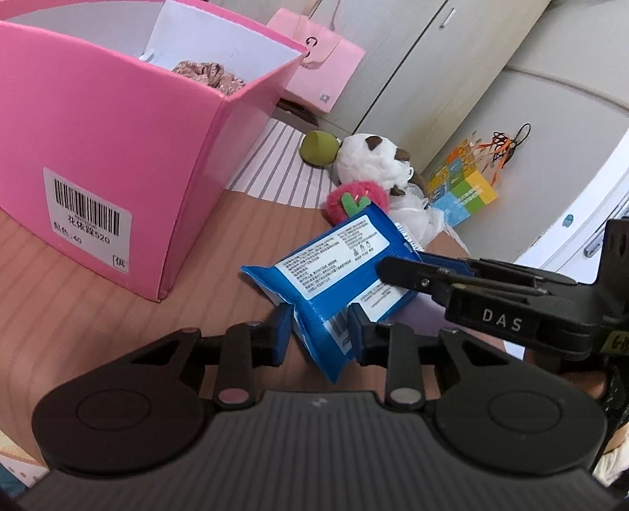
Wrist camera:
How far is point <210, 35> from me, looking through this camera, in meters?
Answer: 0.265 m
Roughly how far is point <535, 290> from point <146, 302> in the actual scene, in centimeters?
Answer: 20.7 cm
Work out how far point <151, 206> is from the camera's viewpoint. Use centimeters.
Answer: 8.6 cm
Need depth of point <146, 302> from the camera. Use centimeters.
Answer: 12.7 cm
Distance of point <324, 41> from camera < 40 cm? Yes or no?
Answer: no
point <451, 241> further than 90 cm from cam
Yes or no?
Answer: no
